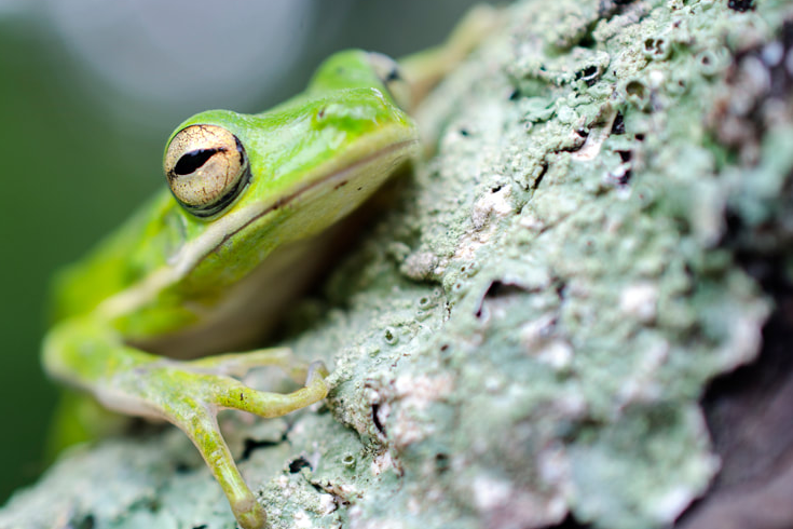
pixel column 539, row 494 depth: 23 millimeters
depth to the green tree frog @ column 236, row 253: 37 millimeters
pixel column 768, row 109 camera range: 23 millimeters
